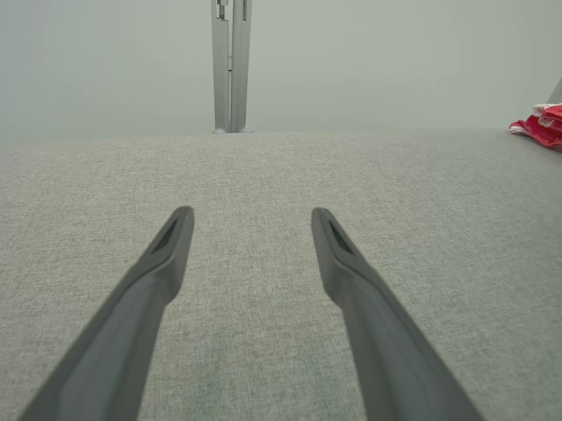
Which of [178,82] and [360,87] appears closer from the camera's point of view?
[178,82]

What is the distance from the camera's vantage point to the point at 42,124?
0.538m

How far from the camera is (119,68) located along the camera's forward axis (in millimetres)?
524

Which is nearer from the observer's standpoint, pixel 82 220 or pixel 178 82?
pixel 82 220

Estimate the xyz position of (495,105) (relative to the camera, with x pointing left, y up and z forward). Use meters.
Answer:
(-0.612, 0.302, 0.864)

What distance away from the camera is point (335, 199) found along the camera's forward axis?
248 millimetres

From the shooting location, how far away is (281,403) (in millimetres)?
128

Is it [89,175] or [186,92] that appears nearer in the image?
[89,175]

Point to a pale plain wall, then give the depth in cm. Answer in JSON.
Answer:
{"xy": [44, 59], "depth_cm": 47.2}

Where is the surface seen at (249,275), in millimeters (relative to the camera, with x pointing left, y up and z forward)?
(20, -40, 175)

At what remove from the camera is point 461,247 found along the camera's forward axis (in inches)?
8.64

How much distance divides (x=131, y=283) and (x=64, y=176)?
0.238 metres

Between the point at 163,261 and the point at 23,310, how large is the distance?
0.132m

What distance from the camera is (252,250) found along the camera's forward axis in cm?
19.0

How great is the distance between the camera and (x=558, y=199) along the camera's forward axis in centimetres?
29.6

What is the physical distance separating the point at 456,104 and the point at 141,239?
2.993ft

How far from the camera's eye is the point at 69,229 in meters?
0.185

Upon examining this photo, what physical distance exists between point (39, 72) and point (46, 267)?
21.73 inches

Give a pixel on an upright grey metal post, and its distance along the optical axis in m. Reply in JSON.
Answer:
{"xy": [239, 65], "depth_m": 0.595}
